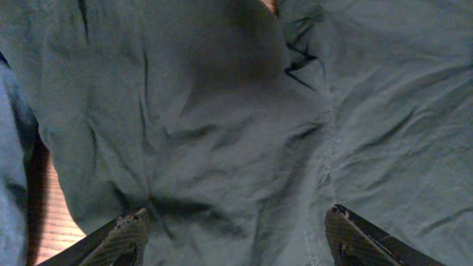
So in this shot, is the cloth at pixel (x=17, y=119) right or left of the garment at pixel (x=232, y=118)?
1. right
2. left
2
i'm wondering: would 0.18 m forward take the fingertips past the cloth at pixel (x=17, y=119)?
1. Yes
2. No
1
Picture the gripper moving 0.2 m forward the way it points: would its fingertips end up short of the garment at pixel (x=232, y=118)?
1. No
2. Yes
1
